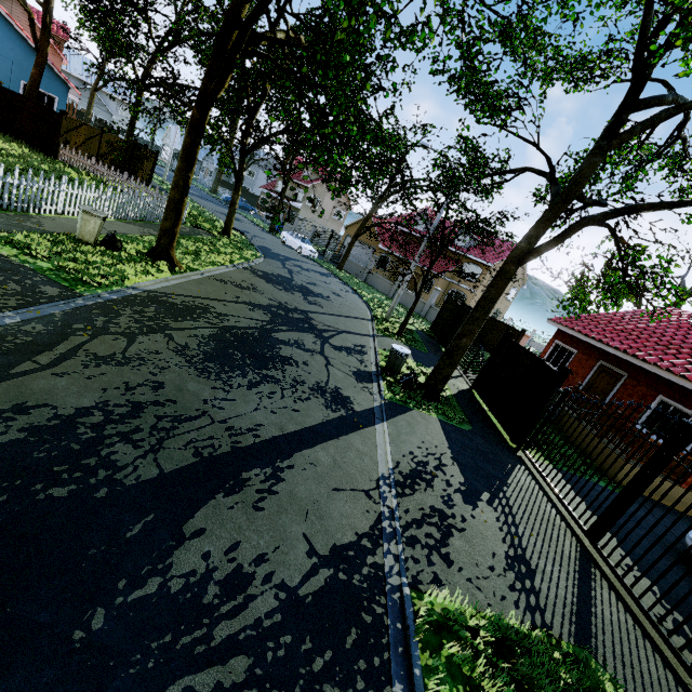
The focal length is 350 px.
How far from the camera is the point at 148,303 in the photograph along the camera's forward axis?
27.5 feet

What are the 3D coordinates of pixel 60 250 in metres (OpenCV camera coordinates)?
(-7.10, -2.37, 8.59)

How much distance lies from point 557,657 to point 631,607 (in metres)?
2.83

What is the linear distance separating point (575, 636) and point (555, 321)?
1768cm

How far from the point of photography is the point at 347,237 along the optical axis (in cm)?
3991

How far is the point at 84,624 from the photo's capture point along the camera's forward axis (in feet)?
8.87

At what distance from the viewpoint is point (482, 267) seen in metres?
34.9

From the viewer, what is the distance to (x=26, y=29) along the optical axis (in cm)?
3406

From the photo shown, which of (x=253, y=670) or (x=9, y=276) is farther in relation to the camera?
(x=9, y=276)

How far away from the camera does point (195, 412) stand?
5.51m

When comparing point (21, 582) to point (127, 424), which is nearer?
point (21, 582)

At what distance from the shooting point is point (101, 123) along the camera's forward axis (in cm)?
3931

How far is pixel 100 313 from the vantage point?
7.01 meters

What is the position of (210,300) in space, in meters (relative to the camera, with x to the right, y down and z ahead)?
(-4.08, -1.38, 10.40)

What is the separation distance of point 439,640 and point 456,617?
1.47 ft

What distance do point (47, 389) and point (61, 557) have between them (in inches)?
100

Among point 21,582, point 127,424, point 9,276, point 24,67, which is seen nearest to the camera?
point 21,582

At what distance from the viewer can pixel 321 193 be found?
47125 mm

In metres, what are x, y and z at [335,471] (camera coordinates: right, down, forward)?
(-0.17, 2.08, 5.71)

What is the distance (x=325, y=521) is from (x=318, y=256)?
31.4 meters

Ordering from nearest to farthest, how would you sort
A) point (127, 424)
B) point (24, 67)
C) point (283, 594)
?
point (283, 594) → point (127, 424) → point (24, 67)

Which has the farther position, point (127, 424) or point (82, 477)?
point (127, 424)

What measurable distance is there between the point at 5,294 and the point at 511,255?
11205mm
